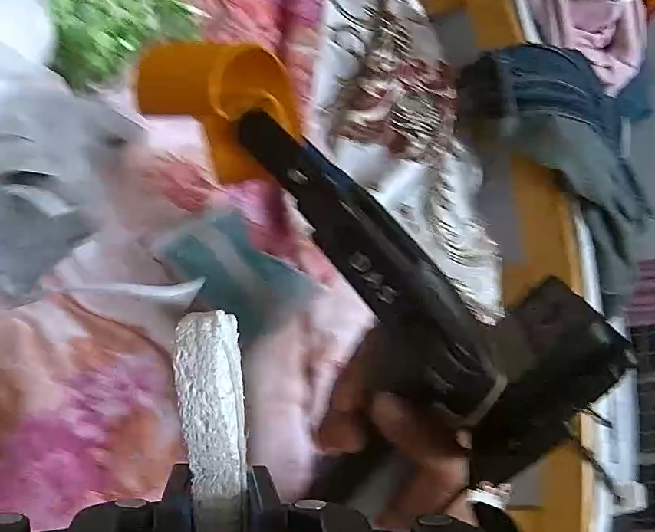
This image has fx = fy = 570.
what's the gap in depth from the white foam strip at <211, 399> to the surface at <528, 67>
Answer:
Around 17.5 in
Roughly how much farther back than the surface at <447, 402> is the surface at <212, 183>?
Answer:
Around 6.3 in
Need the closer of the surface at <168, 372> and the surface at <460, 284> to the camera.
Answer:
The surface at <168, 372>
